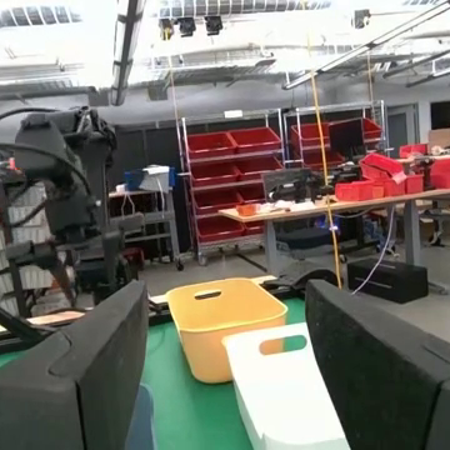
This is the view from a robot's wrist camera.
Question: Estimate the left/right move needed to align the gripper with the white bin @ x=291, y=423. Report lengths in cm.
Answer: About 9.1 cm right.

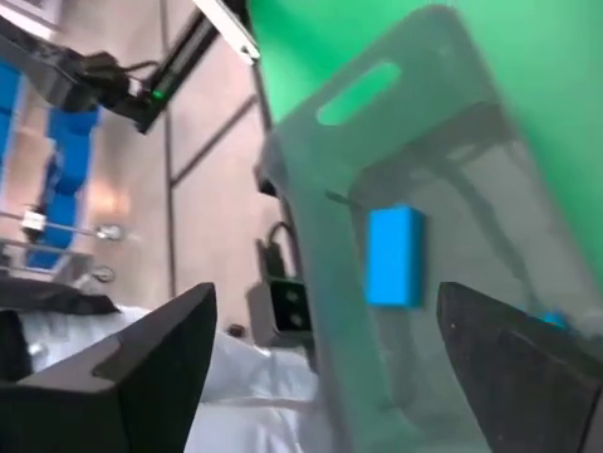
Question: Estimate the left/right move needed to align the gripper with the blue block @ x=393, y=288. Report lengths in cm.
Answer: About 5.5 cm right.

